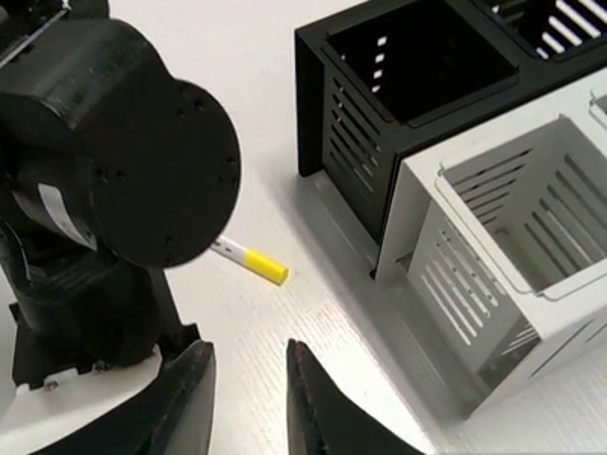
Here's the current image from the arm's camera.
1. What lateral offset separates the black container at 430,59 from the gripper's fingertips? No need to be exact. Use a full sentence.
Lining my fingers up with the black container at 430,59 takes a sideways move of 0.10 metres right.
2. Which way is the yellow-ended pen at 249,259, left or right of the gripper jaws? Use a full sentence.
To bring the tool in line with the yellow-ended pen at 249,259, nudge it left.
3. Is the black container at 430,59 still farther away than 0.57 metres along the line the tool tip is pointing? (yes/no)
No
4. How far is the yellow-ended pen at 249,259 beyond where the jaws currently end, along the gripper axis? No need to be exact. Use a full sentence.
Measured along the approach axis, the fingertips are short of the yellow-ended pen at 249,259 by 0.19 metres.
